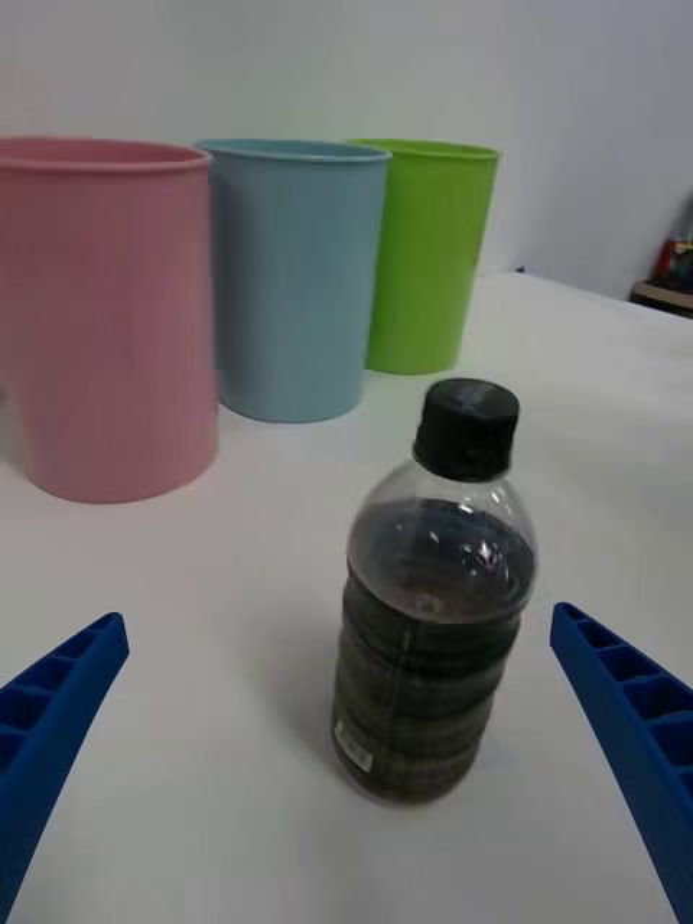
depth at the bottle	7 inches.
